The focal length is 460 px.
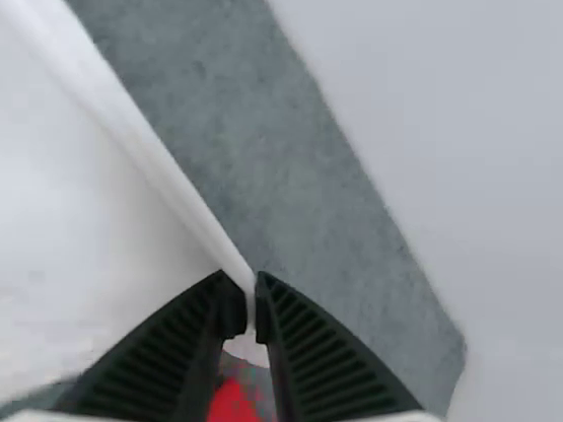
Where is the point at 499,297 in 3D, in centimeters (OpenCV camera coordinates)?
(21.7, 8.6, 45.9)

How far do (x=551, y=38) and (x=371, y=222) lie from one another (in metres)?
0.220

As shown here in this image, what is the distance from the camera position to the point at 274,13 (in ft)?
1.234

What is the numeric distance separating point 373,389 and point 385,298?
0.388 metres

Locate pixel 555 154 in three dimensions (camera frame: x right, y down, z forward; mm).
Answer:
(204, -42, 341)

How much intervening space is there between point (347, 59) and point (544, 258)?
0.801 ft

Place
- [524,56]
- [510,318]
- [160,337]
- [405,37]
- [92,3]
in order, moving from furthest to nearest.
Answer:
[510,318]
[405,37]
[524,56]
[92,3]
[160,337]

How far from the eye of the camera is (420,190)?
432 mm

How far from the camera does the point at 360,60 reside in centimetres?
38.6

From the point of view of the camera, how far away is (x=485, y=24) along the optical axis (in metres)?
0.311

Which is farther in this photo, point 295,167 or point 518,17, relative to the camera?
point 295,167

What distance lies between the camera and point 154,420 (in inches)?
3.13

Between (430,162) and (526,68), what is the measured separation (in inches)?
4.41

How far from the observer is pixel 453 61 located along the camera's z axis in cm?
33.8

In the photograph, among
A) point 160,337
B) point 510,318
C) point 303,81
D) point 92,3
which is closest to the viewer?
point 160,337

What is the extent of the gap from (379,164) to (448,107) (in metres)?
0.095

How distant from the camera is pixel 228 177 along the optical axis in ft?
1.098

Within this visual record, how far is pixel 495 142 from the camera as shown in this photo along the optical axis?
36.1cm

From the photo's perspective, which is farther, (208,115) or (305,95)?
(305,95)

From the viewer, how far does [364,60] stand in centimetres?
38.3

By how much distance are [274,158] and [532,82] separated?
0.632ft

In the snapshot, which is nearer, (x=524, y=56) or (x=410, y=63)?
(x=524, y=56)

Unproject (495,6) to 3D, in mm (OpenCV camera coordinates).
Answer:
(141, -135, 301)
